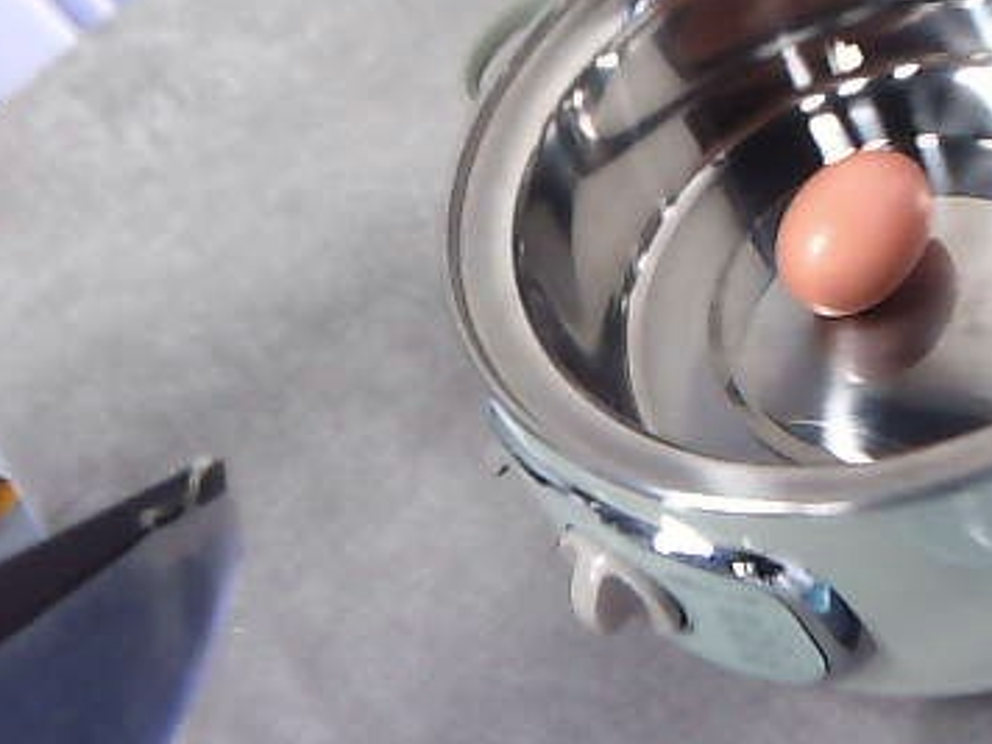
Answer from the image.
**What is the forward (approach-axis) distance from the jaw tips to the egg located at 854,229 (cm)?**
Approximately 23.7 cm.

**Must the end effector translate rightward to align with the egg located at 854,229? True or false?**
True.

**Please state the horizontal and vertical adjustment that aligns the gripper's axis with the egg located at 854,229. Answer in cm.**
Right: 5.3 cm and down: 5.7 cm.

